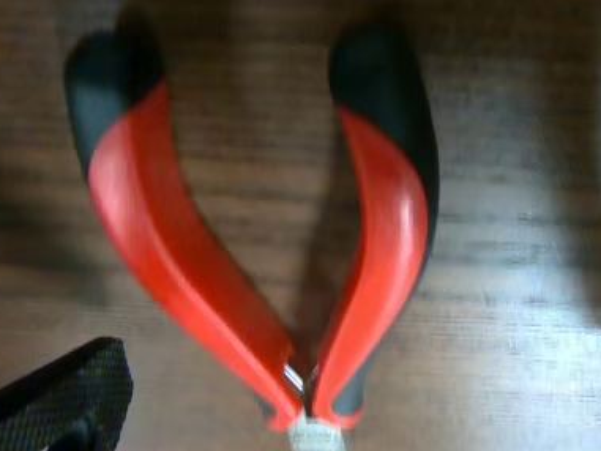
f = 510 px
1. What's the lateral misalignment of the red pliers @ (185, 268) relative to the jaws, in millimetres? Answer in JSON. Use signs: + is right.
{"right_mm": -30}
